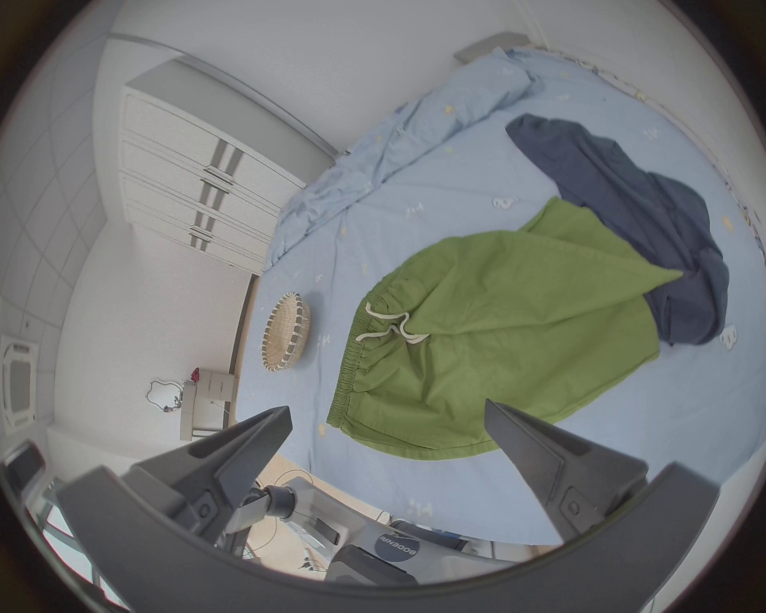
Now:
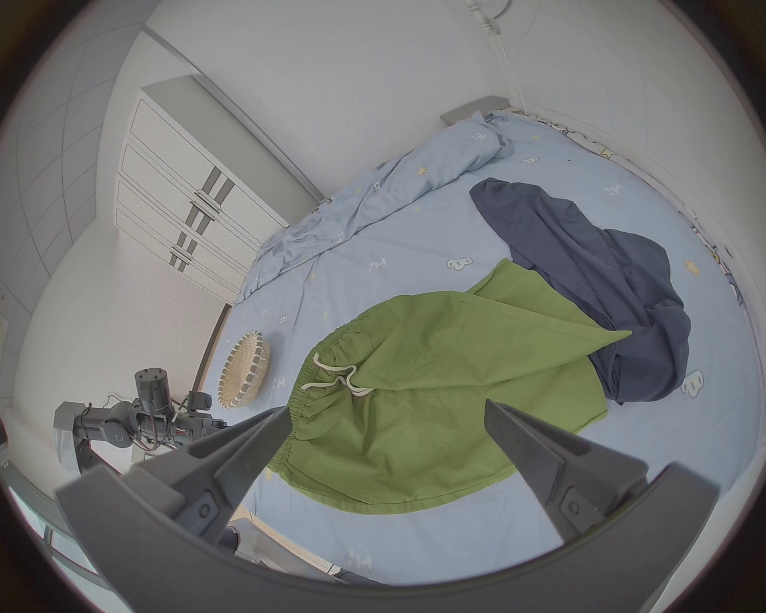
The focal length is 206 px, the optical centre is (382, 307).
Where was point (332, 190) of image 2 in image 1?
[348, 143]
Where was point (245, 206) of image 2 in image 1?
[258, 173]
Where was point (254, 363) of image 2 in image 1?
[297, 323]
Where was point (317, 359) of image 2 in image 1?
[370, 309]
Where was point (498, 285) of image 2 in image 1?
[550, 223]
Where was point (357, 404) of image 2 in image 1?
[413, 352]
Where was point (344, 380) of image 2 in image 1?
[396, 328]
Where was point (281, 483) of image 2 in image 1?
[340, 438]
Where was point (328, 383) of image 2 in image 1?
[381, 332]
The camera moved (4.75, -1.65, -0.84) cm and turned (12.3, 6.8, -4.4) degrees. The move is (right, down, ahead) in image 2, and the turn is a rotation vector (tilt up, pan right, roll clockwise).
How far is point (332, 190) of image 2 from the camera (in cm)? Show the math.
In image 1: (348, 143)
Lens distortion: too large to triangulate
Depth ≈ 159.1 cm
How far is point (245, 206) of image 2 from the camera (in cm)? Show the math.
In image 1: (258, 173)
Lens distortion: too large to triangulate
Depth ≈ 116.8 cm
